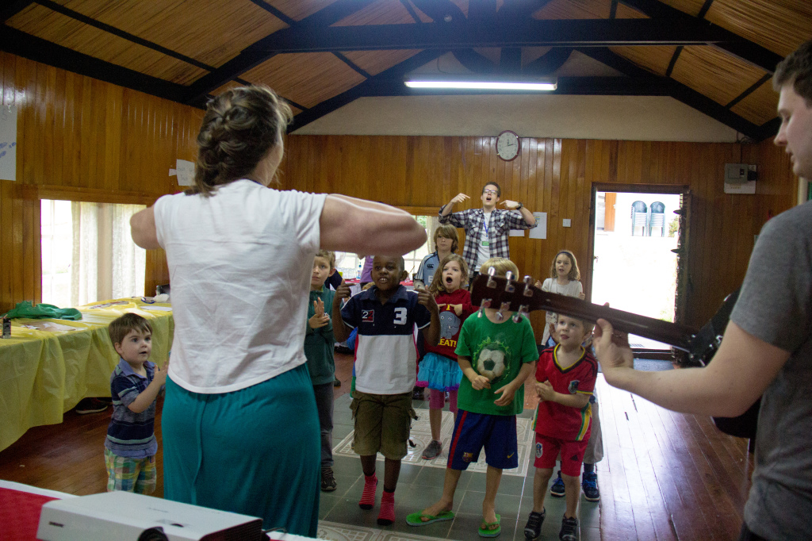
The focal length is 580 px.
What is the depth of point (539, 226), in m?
7.961
